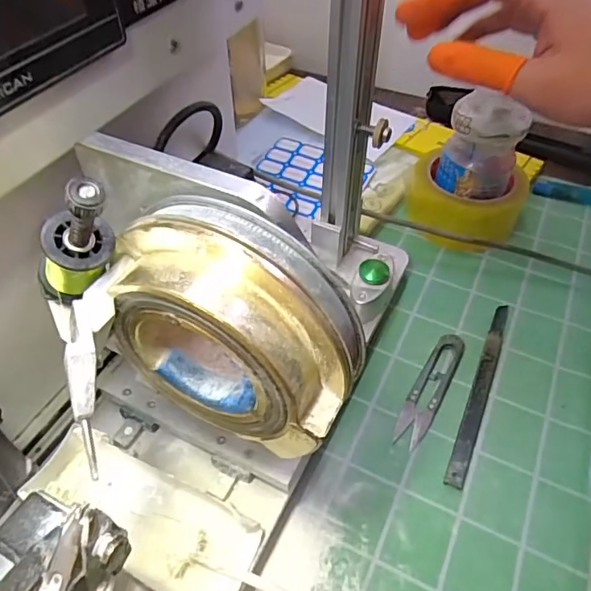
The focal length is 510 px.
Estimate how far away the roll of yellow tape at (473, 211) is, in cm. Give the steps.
Endpoints: (404, 197), (527, 197)
True span ≈ 11.5 cm
Span in the image = 527 − 404 = 123 px
Distance = focal length × true span ÷ span in the image = 510 × 11.5 ÷ 123 = 47.7 cm
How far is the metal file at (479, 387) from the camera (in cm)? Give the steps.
Endpoints: (505, 305), (452, 486)
True span ≈ 13.9 cm
Span in the image = √((505 − 452)² + (486 − 305)²) = 189 px
Distance = focal length × true span ÷ span in the image = 510 × 13.9 ÷ 189 = 37.5 cm
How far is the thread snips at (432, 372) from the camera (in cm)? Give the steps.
Endpoints: (462, 339), (409, 450)
True span ≈ 9.1 cm
Span in the image = √((462 − 409)² + (450 − 339)²) = 123 px
Distance = focal length × true span ÷ span in the image = 510 × 9.1 ÷ 123 = 37.7 cm
